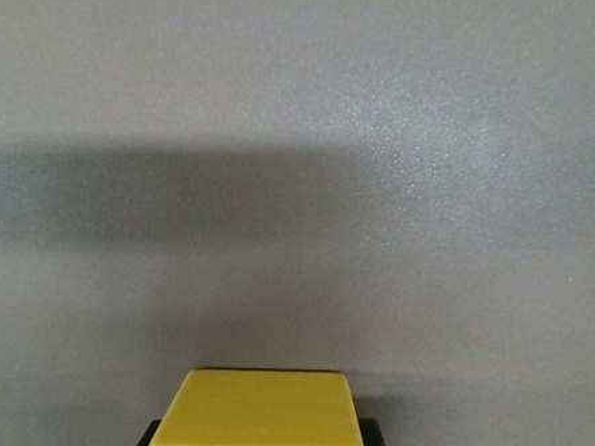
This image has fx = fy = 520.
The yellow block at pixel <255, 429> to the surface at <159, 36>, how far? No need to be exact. 4 in
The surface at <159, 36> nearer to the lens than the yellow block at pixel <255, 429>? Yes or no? no
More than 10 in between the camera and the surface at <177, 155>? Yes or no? no
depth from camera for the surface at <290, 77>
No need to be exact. 6 in
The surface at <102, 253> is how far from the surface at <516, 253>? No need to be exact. 5 in
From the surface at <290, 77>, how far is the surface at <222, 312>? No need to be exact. 3 in
